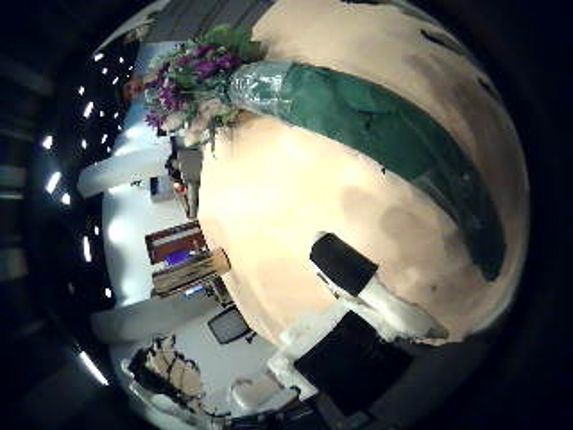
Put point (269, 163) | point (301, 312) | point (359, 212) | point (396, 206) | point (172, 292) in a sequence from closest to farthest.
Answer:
point (396, 206)
point (359, 212)
point (269, 163)
point (301, 312)
point (172, 292)

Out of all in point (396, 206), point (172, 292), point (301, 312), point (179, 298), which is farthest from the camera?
point (179, 298)

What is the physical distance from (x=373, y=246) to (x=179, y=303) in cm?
282.5

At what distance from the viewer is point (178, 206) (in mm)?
3658

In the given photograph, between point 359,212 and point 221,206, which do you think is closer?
point 359,212

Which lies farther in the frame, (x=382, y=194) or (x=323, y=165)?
(x=323, y=165)

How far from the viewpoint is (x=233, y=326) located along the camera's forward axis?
1486 millimetres

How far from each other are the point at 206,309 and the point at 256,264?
2576 mm

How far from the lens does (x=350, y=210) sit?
12.1 cm

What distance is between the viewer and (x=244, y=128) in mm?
210

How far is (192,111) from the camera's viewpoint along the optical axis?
12.4 centimetres

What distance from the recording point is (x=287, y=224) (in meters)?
0.189

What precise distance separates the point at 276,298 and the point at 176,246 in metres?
4.499

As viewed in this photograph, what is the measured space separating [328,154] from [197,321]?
2874mm

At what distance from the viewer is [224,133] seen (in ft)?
0.880

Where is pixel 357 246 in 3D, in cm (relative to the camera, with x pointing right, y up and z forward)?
(7.4, -3.4, 12.2)

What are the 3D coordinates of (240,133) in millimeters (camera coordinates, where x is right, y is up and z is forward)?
(-77, 144, 221)

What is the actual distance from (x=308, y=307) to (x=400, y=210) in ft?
0.665

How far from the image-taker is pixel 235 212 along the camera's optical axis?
30.8 centimetres

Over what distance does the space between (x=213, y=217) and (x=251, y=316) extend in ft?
1.468

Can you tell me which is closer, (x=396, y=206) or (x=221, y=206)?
(x=396, y=206)

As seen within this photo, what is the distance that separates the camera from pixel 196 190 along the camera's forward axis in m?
2.782

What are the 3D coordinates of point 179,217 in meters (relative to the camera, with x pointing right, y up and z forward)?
(-3.238, -0.182, 3.627)
